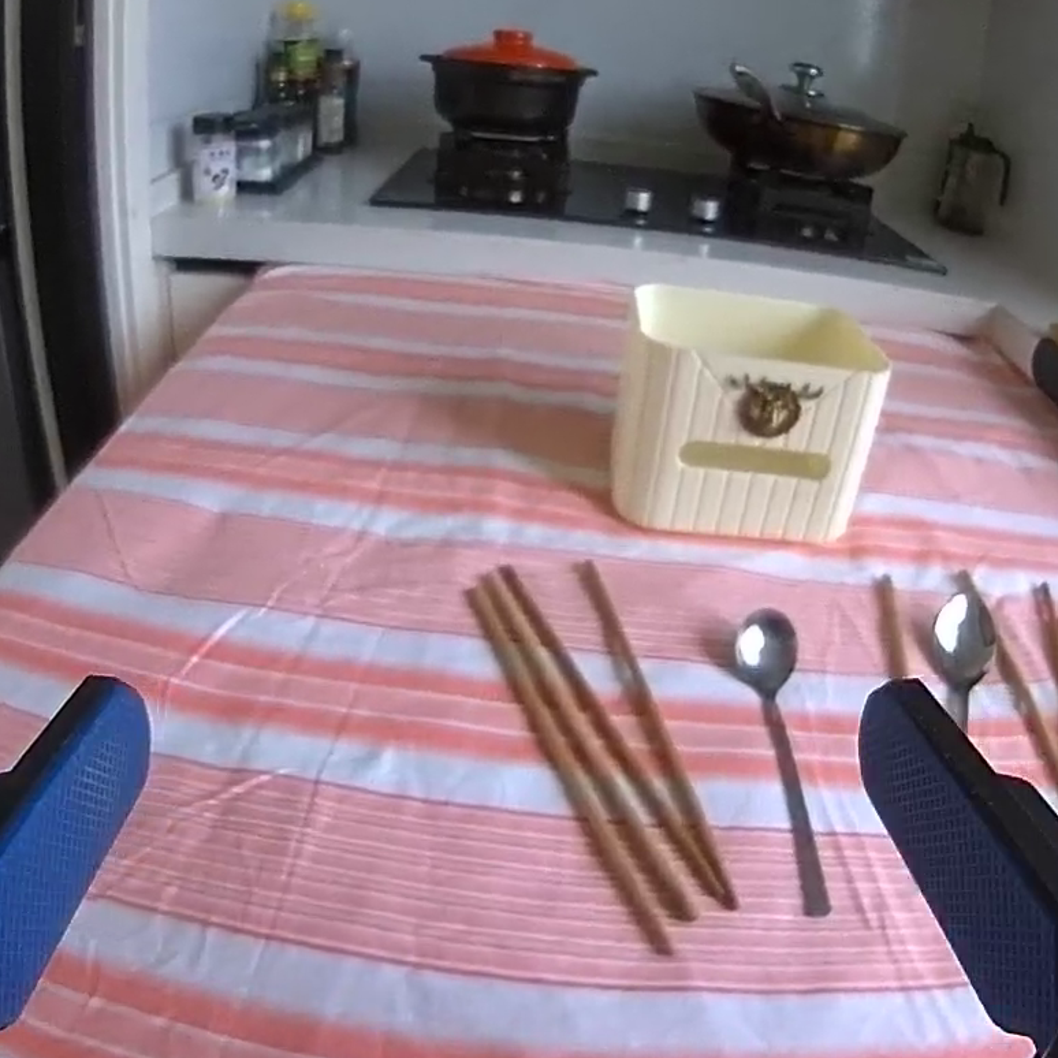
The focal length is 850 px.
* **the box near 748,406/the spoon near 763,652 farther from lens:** The box.
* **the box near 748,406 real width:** 163 millimetres.
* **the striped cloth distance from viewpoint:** 234 millimetres.
